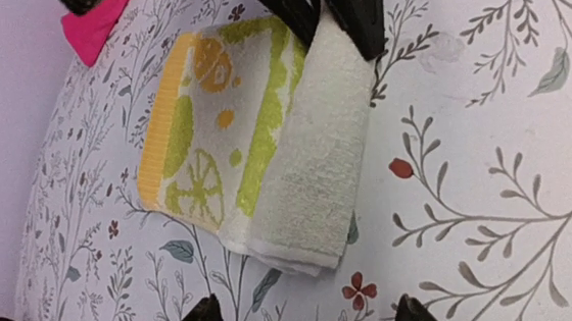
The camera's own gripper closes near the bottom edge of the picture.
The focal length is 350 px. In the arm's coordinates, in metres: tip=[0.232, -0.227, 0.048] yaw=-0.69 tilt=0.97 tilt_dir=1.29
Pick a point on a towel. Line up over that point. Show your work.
Towel: at (252, 154)
Going straight down, the gripper lands at: (365, 304)
Gap right in the picture ≈ -0.047 m
Gap up in the picture ≈ 0.070 m
Picture right, in the arm's axes = (cos(yaw), sin(yaw)) = (cos(-0.69), sin(-0.69)) = (0.771, -0.637)
Picture up, in the arm's axes = (-sin(yaw), cos(yaw)) = (0.637, 0.771)
Move = gap right × picture right + gap up × picture up = -0.047 × (0.771, -0.637) + 0.070 × (0.637, 0.771) = (0.008, 0.084) m
New position = tip + move = (0.232, -0.227) + (0.008, 0.084) = (0.240, -0.143) m
Distance to move = √(0.008² + 0.084²) = 0.084 m
Lined up before moving (within 0.02 m)? 0.084 ≥ 0.02, so no
